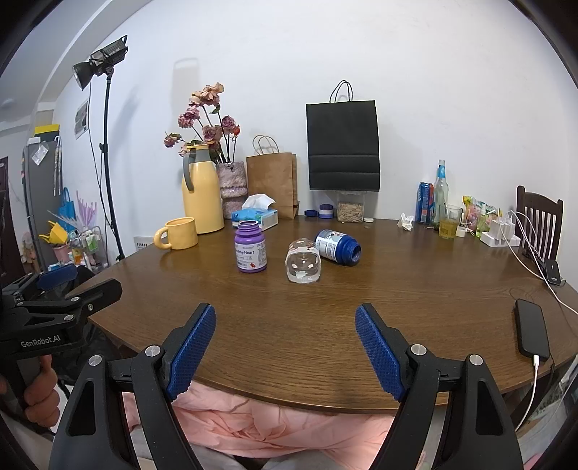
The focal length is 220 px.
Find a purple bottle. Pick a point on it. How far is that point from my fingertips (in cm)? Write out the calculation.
Where the fingertips would meet: at (287, 306), depth ≈ 12.9 cm
Purple bottle: at (249, 239), depth ≈ 42.7 cm
Forward = object depth − fingertip depth = 42.7 − 12.9 = 29.8 cm
Right of the fingertips ≈ -7.0 cm
Down from the fingertips ≈ -4.8 cm
Straight-line distance = √(forward² + right² + down²) = √(29.8² + (-7.0)² + (-4.8)²) = 31.0 cm
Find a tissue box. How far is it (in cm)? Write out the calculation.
Location: (266, 217)
Edges: (231, 218), (278, 220)
Size in pixels = √((278 − 231)² + (220 − 218)²) = 47 px
True size ≈ 16.3 cm
Depth = focal length × true size / size in pixels = 220 × 16.3 / 47 = 76.3 cm
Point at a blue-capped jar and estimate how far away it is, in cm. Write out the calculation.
Location: (338, 247)
Edges: (316, 237), (360, 256)
Size in pixels = √((360 − 316)² + (256 − 237)²) = 48 px
True size ≈ 10.5 cm
Depth = focal length × true size / size in pixels = 220 × 10.5 / 48 = 48.1 cm
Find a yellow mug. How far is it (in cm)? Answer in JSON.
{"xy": [181, 230], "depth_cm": 58.0}
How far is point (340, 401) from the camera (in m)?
0.18
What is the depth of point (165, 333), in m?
0.28
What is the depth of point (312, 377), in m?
0.21
